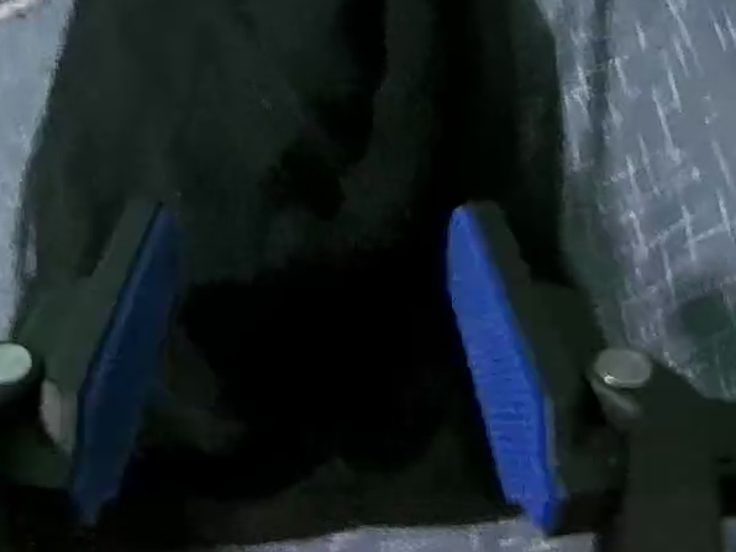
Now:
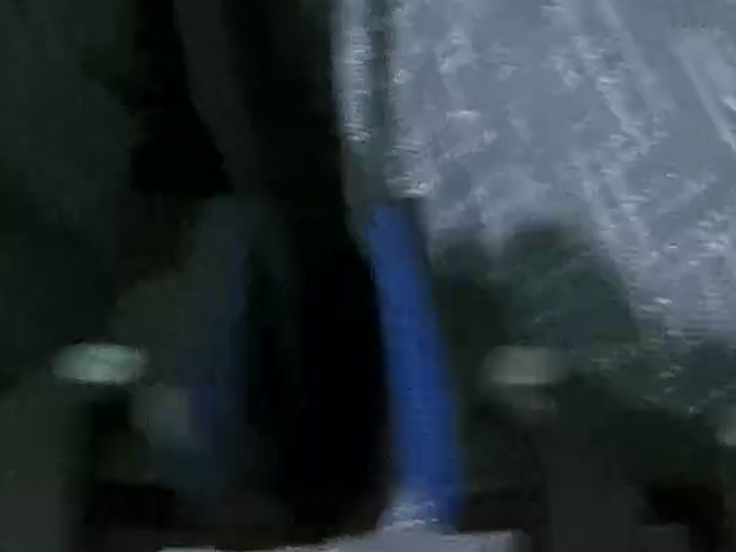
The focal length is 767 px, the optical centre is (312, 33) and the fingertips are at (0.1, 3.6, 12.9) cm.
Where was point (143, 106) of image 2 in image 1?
[344, 125]
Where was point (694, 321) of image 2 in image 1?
out of view
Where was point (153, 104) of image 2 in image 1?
[354, 124]
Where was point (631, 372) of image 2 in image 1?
out of view
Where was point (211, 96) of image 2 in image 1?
[413, 121]
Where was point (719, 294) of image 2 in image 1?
out of view
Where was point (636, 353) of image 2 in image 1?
out of view
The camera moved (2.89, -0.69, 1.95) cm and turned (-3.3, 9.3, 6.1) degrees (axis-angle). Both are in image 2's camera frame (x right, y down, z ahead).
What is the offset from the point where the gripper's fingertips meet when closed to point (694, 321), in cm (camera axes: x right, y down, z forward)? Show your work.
In image 1: out of view, so can't triangulate
Depth ~ 11.2 cm
Right of the camera ~ 6.5 cm
Down from the camera ~ 4.9 cm
From the fingertips = (right, down, depth) - fingertips = (6.5, 4.9, 11.2) - (0.1, 3.6, 12.9) = (6.4, 1.3, -1.7) cm
Between the fingers? no
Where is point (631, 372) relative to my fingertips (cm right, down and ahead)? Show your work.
In image 1: out of view, so can't triangulate
Depth ~ 11.5 cm
Right of the camera ~ 5.5 cm
Down from the camera ~ 5.9 cm
From the fingertips = (right, down, depth) - fingertips = (5.5, 5.9, 11.5) - (0.1, 3.6, 12.9) = (5.4, 2.3, -1.4) cm
Between the fingers? no
